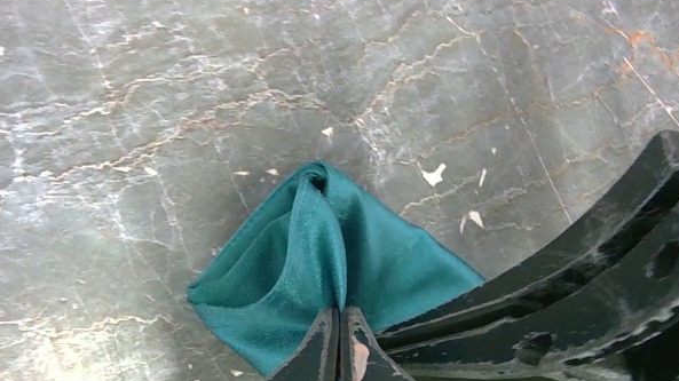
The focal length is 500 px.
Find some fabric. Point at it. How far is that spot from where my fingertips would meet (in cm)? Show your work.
Where the fingertips would meet: at (340, 321), depth ≈ 14.9 cm
Fabric: at (323, 251), depth ≈ 15.9 cm
Forward = object depth - fingertip depth = 15.9 - 14.9 = 1.0 cm
Right of the fingertips ≈ -0.6 cm
Down from the fingertips ≈ -2.1 cm
Distance = sqrt(forward^2 + right^2 + down^2) = sqrt(1.0^2 + (-0.6)^2 + (-2.1)^2) = 2.4 cm
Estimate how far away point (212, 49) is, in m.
0.171
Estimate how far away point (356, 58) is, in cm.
18.9
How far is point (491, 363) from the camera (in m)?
0.118
